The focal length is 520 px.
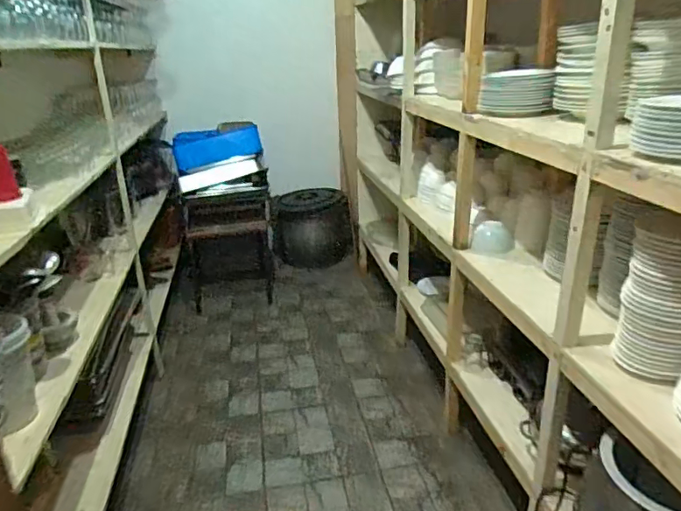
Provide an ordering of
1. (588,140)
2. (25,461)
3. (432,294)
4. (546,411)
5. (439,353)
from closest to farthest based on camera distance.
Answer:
(588,140) → (25,461) → (546,411) → (439,353) → (432,294)

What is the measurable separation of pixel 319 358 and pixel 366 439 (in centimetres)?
70.6

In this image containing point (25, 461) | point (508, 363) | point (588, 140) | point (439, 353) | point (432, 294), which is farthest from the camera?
point (432, 294)

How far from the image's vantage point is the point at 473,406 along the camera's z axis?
190.5cm

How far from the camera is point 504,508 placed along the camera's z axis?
1725 millimetres

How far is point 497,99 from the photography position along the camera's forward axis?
62.78 inches

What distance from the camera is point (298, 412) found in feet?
7.622

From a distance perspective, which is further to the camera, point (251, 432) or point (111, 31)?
point (111, 31)

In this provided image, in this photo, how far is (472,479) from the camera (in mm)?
1885

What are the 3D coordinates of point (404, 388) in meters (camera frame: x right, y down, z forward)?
(0.299, 0.620, 2.399)

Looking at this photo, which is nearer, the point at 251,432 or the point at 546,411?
the point at 546,411

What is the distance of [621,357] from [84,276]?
188.7 centimetres

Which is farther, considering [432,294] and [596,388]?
[432,294]

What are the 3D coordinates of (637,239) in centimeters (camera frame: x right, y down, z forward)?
(60.2, -3.3, 104.7)

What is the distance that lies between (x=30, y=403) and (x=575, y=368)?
131.0 cm

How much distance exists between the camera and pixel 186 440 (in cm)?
217.2

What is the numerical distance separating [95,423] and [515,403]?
4.844ft

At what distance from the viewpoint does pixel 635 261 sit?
3.468 ft

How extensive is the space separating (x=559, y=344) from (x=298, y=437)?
131.2 centimetres

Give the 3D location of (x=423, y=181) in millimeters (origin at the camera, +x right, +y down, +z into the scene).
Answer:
(388, -347, 2419)

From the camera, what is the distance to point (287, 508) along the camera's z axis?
1.804 meters

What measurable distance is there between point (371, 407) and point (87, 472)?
112.9 centimetres

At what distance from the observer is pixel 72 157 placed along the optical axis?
6.122ft
